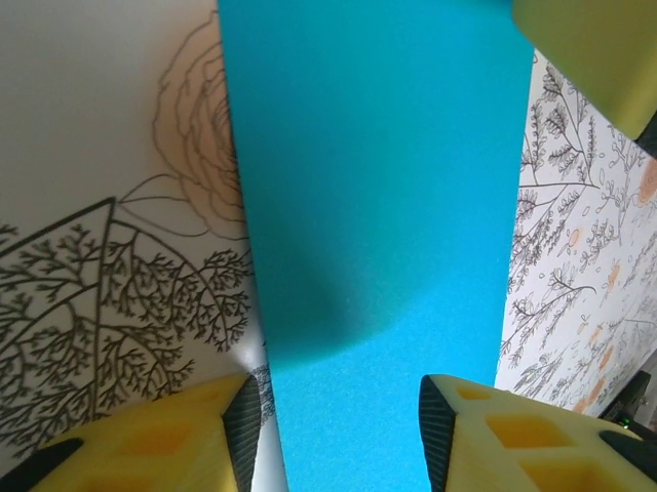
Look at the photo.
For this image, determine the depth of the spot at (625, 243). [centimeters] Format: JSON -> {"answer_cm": 25}
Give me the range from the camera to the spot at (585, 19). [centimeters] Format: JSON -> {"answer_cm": 7}
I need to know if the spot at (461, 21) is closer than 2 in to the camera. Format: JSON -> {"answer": false}
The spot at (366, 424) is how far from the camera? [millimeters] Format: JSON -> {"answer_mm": 127}
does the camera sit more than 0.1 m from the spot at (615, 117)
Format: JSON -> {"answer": false}
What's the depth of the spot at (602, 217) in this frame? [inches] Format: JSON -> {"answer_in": 8}
